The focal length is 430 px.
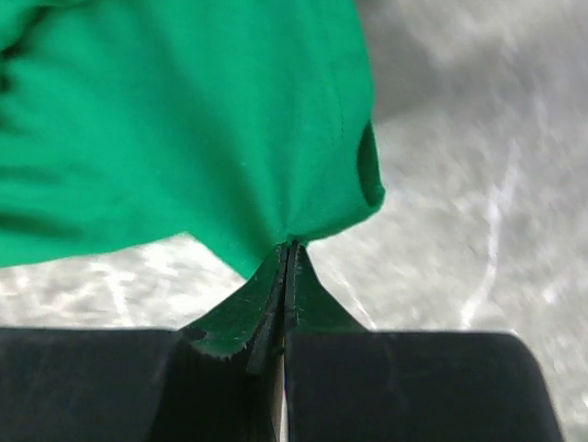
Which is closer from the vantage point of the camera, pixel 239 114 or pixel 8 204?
pixel 239 114

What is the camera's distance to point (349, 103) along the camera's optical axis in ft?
0.640

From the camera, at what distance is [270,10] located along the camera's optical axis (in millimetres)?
184

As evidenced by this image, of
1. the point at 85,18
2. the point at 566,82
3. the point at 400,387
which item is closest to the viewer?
the point at 400,387

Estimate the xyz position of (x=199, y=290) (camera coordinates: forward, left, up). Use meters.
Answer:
(0.269, 0.058, -0.043)

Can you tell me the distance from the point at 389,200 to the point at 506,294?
79mm

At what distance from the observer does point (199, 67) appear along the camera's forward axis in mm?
206

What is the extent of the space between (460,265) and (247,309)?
16.0 cm

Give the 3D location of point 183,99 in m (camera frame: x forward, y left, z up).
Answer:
(0.214, 0.056, 0.061)

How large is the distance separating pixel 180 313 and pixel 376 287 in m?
0.129

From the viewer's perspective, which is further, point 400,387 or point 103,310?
point 103,310

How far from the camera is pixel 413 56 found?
0.180m

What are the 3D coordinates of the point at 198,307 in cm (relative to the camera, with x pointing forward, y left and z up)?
(27.6, 6.0, -5.5)

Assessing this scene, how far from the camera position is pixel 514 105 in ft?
0.588

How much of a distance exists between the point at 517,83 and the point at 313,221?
10.8 centimetres

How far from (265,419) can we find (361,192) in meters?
0.150

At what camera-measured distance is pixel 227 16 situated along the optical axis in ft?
0.623

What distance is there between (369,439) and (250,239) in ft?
0.664

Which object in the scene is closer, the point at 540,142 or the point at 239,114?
the point at 540,142

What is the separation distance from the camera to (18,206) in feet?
0.867

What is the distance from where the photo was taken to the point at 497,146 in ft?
0.618

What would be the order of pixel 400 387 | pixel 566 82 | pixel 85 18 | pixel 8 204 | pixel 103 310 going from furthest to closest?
pixel 103 310
pixel 8 204
pixel 85 18
pixel 566 82
pixel 400 387

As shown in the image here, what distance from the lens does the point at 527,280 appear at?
21.4 cm
